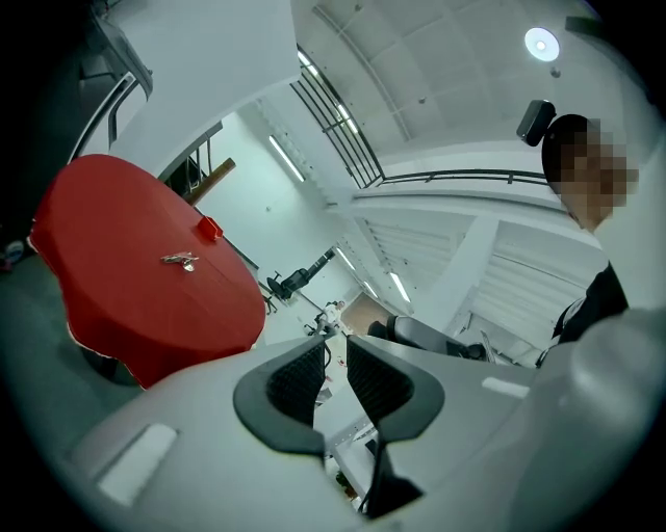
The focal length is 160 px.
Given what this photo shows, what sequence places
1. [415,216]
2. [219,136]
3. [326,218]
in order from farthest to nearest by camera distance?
1. [326,218]
2. [219,136]
3. [415,216]

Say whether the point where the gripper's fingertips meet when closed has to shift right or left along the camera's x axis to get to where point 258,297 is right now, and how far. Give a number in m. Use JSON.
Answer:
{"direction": "left", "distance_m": 0.428}

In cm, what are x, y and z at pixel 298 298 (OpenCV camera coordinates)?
(-129.5, 124.2, 528.3)

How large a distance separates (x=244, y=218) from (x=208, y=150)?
1854 mm

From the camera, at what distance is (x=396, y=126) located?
3.79 meters

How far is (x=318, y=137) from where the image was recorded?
97.24 inches

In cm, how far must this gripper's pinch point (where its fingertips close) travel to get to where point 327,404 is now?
116.7

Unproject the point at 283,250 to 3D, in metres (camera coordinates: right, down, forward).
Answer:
(-1.412, -0.330, 4.140)

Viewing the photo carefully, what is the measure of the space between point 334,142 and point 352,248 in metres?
3.21

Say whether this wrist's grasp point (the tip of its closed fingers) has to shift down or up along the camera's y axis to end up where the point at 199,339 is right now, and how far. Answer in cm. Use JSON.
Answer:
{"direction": "down", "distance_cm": 12.8}

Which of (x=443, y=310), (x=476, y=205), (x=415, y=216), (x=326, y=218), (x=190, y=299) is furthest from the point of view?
(x=326, y=218)

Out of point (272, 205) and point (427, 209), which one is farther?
point (272, 205)

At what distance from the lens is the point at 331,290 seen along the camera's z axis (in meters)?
5.65

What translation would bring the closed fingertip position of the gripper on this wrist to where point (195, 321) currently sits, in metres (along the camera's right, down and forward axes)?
(-0.366, 0.097, 0.198)

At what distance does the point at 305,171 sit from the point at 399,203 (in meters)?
2.58

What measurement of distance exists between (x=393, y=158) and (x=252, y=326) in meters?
5.48

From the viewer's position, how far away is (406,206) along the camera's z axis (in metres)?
1.89

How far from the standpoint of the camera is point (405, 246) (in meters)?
2.99

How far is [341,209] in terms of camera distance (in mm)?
3421

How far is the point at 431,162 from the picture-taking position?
3.14 m

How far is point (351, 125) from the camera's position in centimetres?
281.5

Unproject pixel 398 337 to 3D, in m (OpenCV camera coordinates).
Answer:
(0.054, 0.065, 0.124)

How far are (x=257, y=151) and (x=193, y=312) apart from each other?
4070mm

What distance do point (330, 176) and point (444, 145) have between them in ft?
9.95

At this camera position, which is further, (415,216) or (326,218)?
(326,218)

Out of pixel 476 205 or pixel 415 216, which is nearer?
pixel 476 205

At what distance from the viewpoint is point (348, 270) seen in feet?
18.63
